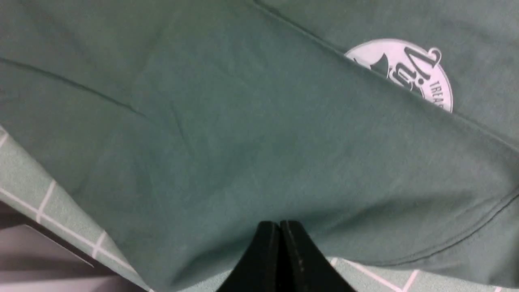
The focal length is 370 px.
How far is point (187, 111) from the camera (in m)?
0.245
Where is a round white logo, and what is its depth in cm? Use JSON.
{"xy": [395, 58], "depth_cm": 23.2}
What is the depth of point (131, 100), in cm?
25.0
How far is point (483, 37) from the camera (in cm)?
22.6
